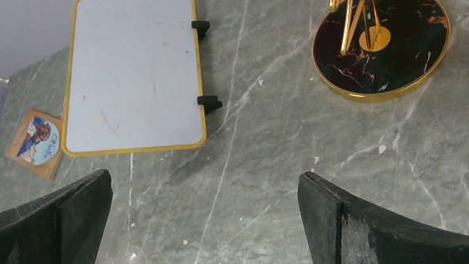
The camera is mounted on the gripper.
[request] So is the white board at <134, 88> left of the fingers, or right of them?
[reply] Left for the white board at <134, 88>.
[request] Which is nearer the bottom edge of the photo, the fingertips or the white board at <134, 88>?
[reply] The fingertips are closer to the bottom edge than the white board at <134, 88>.
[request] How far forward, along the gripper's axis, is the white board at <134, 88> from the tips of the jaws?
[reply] Estimated 11.6 inches.
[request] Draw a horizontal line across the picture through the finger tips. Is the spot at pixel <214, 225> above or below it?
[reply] In the picture, the spot at pixel <214, 225> is below the finger tips.
